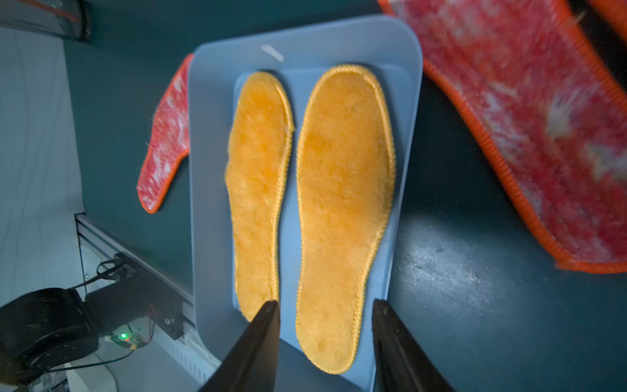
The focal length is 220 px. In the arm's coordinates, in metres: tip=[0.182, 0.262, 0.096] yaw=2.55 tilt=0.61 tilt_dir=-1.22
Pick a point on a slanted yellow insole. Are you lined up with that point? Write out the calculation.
Slanted yellow insole: pixel (345, 155)
Where the gripper would land if lowered straight down: (371, 255)
Error right in the image ≈ -0.021 m
Error up in the image ≈ 0.067 m
Image right, in the arm's axes = (cos(yaw), sin(yaw)) = (cos(2.55), sin(2.55)) = (-0.830, 0.558)
Image up, in the arm's axes = (-sin(yaw), cos(yaw)) = (-0.558, -0.830)
Move = error right * image right + error up * image up = -0.021 * (-0.830, 0.558) + 0.067 * (-0.558, -0.830) = (-0.020, -0.067) m
Target = tip + move = (0.182, 0.262) + (-0.020, -0.067) = (0.162, 0.195) m
Length of the move = sqrt((-0.020)^2 + (-0.067)^2) = 0.070 m
Lined up (within 0.02 m)? 0.070 >= 0.02, so no
